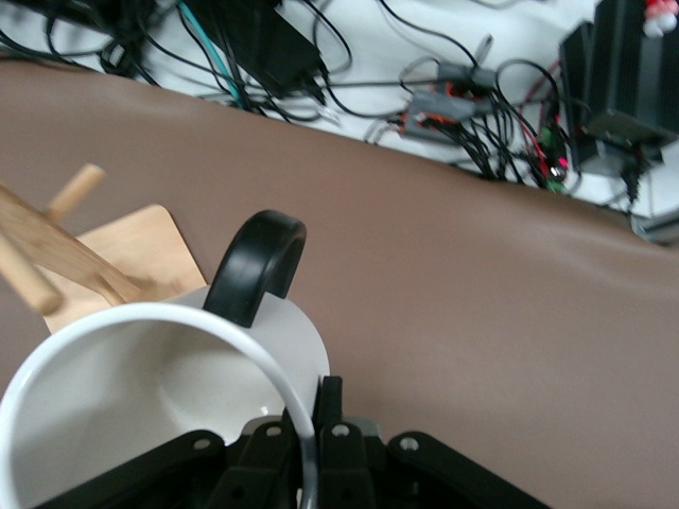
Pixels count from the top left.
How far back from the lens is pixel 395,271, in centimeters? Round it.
54cm.
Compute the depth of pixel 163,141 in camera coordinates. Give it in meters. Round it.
0.51m.
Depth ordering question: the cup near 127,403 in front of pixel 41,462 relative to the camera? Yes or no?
No.
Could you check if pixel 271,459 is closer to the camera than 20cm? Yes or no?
Yes.
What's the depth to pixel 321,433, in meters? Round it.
0.12m.
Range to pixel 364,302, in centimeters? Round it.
52cm.
